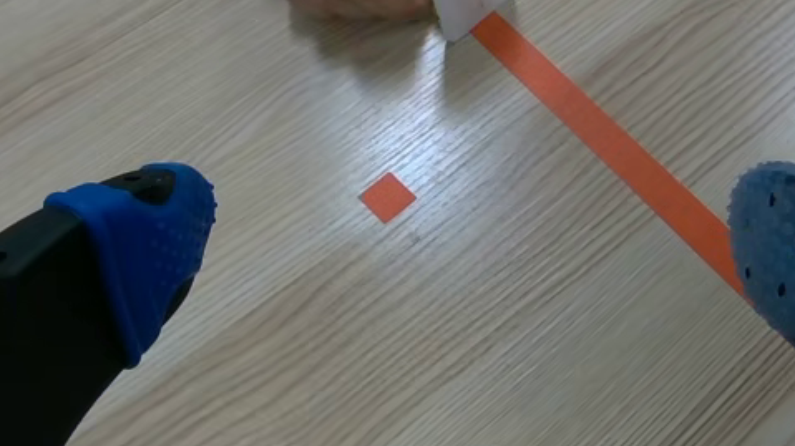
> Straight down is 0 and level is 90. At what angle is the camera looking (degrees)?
21°.
